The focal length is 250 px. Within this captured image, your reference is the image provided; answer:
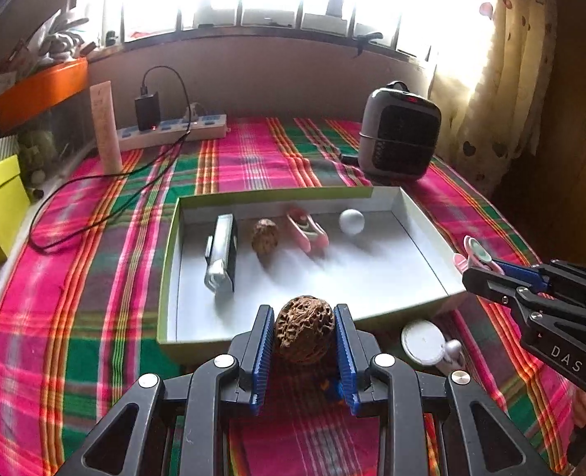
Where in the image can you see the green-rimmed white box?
[385,309]

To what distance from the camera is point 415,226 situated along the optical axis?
255 mm

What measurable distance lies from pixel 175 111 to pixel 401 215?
0.536 m

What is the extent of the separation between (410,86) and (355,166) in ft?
1.536

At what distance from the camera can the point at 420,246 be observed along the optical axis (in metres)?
0.248

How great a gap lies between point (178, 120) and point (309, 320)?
18.82 inches

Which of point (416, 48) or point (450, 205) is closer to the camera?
point (450, 205)

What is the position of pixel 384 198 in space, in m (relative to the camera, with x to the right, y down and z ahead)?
(0.105, -0.046, 0.280)

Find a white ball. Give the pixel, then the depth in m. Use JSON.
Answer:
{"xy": [352, 221], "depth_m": 0.244}

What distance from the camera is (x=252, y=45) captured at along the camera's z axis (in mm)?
452

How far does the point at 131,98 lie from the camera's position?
17.27 inches

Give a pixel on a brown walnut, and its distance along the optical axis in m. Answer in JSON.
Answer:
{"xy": [303, 329], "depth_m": 0.100}

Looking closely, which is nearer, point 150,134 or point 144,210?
point 144,210

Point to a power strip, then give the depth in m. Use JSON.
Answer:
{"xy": [170, 131], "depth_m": 0.390}

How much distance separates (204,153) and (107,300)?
0.892 ft

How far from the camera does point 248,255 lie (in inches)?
8.81

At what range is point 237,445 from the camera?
0.372ft

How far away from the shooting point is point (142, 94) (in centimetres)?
36.0

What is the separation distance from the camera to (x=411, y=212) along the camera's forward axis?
0.258 metres

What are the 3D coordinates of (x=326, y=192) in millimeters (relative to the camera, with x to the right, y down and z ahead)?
(34, -47, 258)

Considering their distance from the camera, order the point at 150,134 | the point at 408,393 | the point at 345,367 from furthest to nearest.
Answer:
the point at 150,134, the point at 345,367, the point at 408,393
